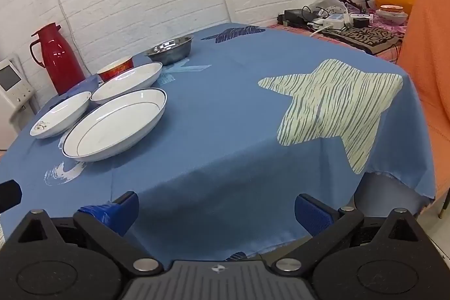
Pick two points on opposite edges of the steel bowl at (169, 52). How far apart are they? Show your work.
Actual span ≈ 11.2 cm
Edges: (150, 59), (191, 44)
Span in pixels = √((191 - 150)² + (59 - 44)²) = 44 px
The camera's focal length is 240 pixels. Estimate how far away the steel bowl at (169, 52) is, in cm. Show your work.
Depth = focal length · actual span / span in pixels = 240 · 11.2 / 44 = 61.1 cm
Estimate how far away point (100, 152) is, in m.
0.267
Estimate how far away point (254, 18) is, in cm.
104.7
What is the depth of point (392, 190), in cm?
39.8
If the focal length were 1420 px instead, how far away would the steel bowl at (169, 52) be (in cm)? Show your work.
Depth = focal length · actual span / span in pixels = 1420 · 11.2 / 44 = 361.5 cm
